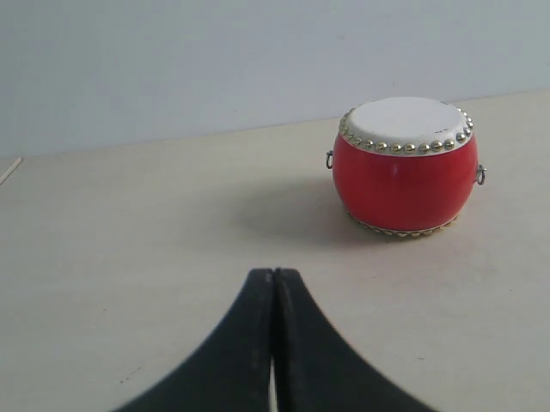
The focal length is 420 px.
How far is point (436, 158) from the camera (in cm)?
36.3
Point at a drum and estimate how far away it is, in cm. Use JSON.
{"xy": [401, 160], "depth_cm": 36.6}
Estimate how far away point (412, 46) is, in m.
0.635
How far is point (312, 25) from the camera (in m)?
0.607
